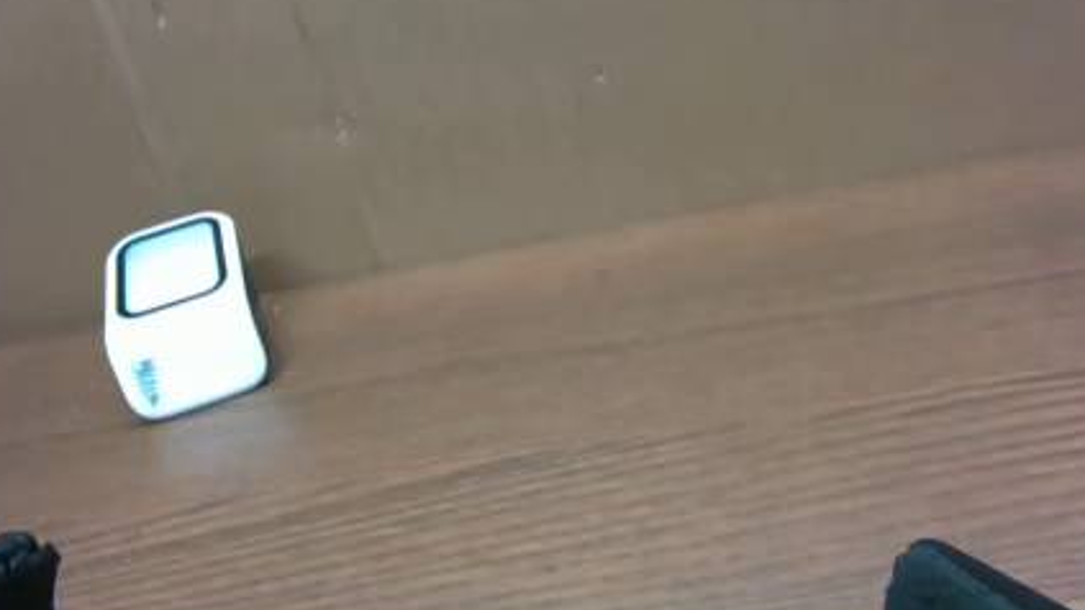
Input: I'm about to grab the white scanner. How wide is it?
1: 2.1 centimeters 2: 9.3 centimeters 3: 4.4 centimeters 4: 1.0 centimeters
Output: 2
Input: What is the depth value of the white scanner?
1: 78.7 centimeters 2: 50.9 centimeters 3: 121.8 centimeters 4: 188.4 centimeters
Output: 2
